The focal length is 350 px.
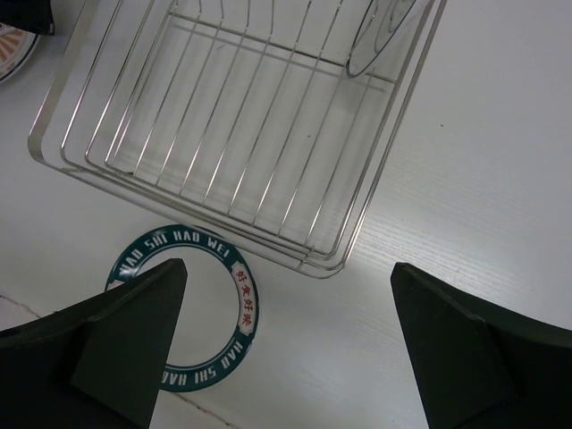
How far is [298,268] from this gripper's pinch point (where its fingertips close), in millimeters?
234

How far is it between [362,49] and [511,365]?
0.392 metres

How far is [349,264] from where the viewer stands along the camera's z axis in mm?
375

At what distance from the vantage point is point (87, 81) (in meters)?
0.432

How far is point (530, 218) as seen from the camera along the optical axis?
355mm

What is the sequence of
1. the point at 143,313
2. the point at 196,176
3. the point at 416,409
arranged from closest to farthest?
the point at 143,313
the point at 416,409
the point at 196,176

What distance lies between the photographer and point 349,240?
1.236 feet

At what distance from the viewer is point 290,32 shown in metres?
0.406

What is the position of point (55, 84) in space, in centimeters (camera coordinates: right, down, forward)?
(-21.9, -12.4, 32.2)

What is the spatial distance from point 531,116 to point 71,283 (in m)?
0.548

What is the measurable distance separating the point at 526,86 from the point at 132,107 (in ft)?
1.463

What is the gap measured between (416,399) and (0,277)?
505 mm

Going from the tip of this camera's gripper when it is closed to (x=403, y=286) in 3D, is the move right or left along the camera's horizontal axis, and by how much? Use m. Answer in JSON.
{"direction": "right", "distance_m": 0.045}

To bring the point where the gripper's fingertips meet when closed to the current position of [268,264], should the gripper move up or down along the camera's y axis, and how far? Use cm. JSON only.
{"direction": "down", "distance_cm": 2.9}

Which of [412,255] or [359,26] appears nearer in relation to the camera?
[412,255]

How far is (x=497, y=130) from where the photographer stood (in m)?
0.367

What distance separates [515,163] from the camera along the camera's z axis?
1.187 feet

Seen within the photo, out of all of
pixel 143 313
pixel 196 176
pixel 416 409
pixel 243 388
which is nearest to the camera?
pixel 143 313

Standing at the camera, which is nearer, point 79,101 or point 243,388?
point 243,388

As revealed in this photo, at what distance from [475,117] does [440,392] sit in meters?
0.347

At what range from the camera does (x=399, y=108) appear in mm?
383

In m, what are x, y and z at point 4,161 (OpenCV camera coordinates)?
(-0.368, -0.073, 0.443)

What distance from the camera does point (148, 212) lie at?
0.409 meters

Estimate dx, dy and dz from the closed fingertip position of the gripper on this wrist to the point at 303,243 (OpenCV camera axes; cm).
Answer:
(1.5, 0.5, 23.4)

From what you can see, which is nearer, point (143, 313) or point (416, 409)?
point (143, 313)

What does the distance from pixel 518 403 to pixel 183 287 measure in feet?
0.396

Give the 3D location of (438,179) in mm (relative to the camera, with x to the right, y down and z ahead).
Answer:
(154, -42, 370)
